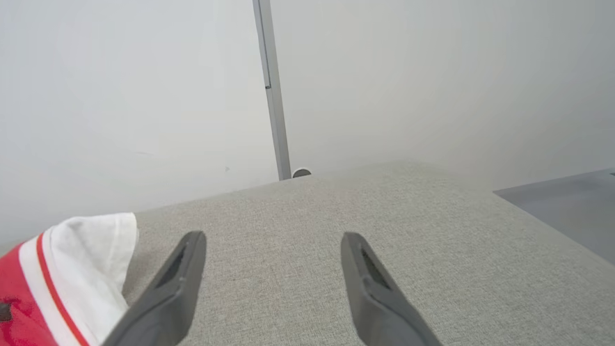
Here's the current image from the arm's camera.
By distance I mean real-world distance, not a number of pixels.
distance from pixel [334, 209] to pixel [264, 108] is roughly 32.5 centimeters
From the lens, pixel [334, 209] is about 39.7 centimeters away.
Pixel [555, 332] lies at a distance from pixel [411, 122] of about 59.3 centimeters.
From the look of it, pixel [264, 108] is 65.3 centimeters from the camera.
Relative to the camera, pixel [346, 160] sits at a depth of 77.6 centimeters.
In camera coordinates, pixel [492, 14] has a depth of 74.8 centimeters.
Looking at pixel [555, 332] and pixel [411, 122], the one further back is pixel [411, 122].
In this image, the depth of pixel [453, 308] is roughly 26.4 centimeters.
